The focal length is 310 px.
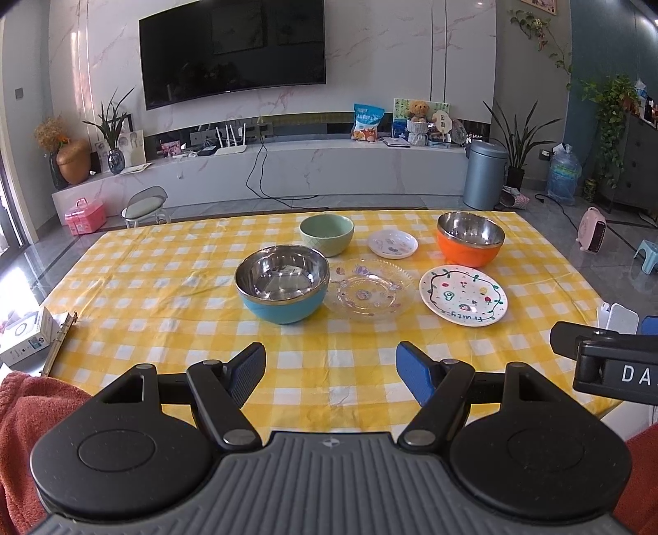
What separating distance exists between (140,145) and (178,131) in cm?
31.7

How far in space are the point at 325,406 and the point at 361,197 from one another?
164.1 centimetres

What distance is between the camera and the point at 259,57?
1.489 meters

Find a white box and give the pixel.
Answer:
[25,342]

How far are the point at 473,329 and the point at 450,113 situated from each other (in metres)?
1.914

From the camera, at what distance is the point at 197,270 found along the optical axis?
1.749ft

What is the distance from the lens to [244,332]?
0.410 m

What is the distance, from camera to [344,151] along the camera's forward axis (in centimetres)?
170.8

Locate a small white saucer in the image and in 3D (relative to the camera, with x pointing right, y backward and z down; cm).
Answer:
[392,244], at (12.1, -58.4, -5.9)

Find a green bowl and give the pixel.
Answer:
[326,235]

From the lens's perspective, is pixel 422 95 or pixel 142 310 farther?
pixel 422 95

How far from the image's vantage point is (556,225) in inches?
61.95

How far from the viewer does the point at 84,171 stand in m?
1.749

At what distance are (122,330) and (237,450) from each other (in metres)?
0.469

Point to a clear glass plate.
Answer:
[368, 293]

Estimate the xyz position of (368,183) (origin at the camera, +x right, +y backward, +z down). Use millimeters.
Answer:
(241, -1823, -562)

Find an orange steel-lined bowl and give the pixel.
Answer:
(470, 238)

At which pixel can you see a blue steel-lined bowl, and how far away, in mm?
[283, 284], 434 mm

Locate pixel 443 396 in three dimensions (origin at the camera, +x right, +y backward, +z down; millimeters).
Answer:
(32, -76, 34)

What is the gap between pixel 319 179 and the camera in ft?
5.913

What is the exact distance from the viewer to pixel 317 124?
184.9 cm

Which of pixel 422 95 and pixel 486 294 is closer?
pixel 486 294
